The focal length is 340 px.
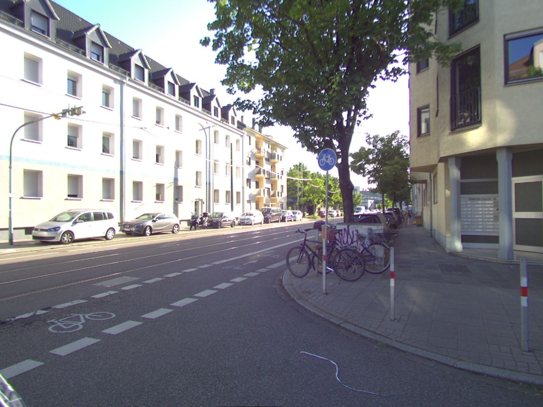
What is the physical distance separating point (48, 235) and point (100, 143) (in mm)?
8716

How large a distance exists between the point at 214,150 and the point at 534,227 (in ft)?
96.9

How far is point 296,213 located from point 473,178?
3897cm

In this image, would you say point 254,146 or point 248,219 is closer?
point 248,219

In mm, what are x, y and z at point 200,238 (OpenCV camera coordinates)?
(-3649, 1742, 17228)

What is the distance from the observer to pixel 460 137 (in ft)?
31.9

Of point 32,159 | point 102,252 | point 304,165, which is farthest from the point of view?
point 304,165

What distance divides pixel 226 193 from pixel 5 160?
77.6ft

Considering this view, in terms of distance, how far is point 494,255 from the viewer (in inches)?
355

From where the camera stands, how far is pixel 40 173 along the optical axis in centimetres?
1836

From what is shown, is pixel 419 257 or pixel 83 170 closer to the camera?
pixel 419 257

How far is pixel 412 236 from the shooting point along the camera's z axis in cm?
1640

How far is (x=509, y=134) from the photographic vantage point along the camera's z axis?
339 inches

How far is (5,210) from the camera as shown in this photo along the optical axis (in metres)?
16.6

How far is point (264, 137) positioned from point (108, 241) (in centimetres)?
3530

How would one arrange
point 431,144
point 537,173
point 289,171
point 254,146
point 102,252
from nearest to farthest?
point 537,173 < point 102,252 < point 431,144 < point 254,146 < point 289,171

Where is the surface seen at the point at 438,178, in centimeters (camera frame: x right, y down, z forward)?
(658, -95, 1370)

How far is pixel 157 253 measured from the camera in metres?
11.5

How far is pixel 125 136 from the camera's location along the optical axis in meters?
24.1

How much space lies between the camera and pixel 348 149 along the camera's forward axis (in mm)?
9573

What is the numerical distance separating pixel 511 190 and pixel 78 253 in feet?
43.7

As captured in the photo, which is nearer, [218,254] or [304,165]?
[218,254]

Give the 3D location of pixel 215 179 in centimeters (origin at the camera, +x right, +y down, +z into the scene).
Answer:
(-599, -249, 3568)
